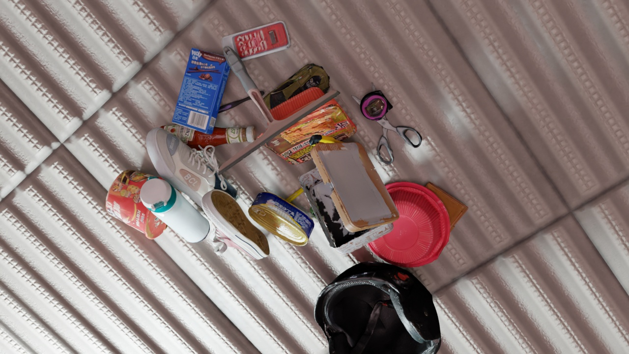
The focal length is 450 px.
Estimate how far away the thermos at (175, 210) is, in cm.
93.5
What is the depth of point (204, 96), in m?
0.896
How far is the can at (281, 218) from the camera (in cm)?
98.8
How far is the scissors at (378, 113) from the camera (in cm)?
93.6
